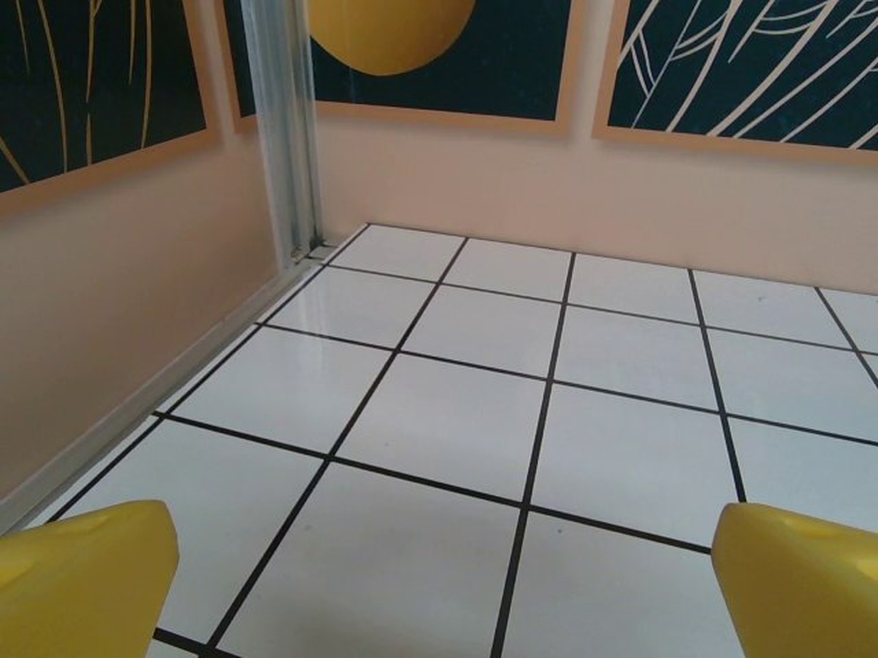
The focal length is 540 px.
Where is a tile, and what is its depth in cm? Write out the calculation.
Position in the image: (388, 568)
Edge pixels: (273, 557), (498, 603)
Apparent size = sqrt((498 - 273)^2 + (603 - 557)^2) = 230 px
Actual size ≈ 9.5 cm
Distance from the camera = focal length * actual size / apparent size = 540 * 9.5 / 230 = 22.3 cm
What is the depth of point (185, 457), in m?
0.273
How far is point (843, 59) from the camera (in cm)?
37.3
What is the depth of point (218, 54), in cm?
41.4
